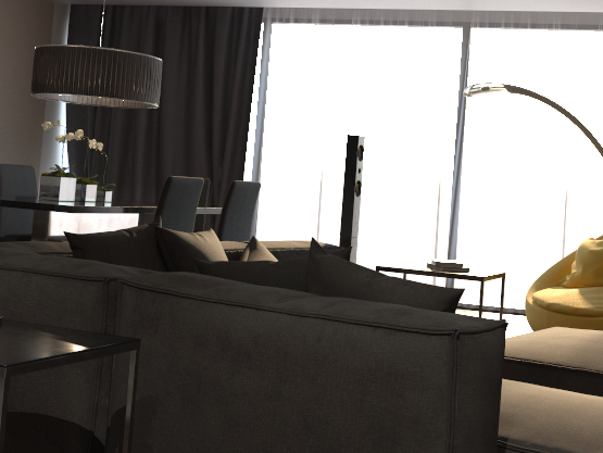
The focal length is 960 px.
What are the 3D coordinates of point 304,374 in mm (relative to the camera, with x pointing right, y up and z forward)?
(10, -340, 2262)

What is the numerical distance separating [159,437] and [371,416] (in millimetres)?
622

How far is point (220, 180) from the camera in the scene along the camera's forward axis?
887 cm

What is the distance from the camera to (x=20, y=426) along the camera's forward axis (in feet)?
9.25

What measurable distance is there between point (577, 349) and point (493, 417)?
1.52 metres

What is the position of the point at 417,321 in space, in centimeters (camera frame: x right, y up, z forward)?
(26, -21, 216)

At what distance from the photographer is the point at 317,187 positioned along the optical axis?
8.67 m

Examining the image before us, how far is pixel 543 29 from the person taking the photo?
26.0ft

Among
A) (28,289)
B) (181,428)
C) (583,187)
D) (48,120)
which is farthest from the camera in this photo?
(48,120)

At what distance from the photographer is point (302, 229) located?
28.6 feet

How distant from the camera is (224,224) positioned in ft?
20.1

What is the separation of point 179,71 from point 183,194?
3616 mm

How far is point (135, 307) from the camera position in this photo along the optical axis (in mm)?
2615

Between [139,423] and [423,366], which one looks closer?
[423,366]

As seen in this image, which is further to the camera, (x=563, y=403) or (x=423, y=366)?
(x=563, y=403)

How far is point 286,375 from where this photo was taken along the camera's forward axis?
2.29 m

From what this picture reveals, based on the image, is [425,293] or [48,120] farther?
[48,120]

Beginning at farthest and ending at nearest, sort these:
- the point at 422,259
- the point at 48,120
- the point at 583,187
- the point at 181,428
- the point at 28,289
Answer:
the point at 48,120, the point at 422,259, the point at 583,187, the point at 28,289, the point at 181,428

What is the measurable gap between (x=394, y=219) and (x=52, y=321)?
19.2 feet

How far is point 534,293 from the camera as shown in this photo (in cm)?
607

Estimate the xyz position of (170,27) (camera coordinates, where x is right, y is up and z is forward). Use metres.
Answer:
(-1.22, 1.85, 8.94)

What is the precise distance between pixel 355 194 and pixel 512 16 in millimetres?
3396

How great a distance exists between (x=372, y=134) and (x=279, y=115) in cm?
89
